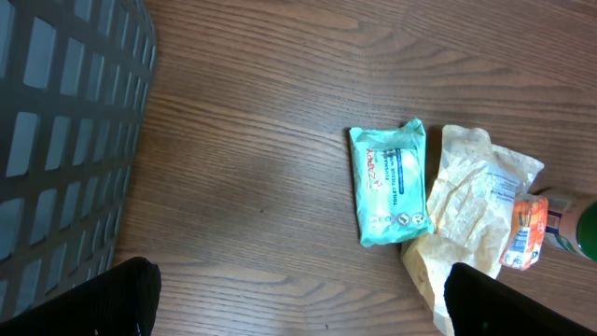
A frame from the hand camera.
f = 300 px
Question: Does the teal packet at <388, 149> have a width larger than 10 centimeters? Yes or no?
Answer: no

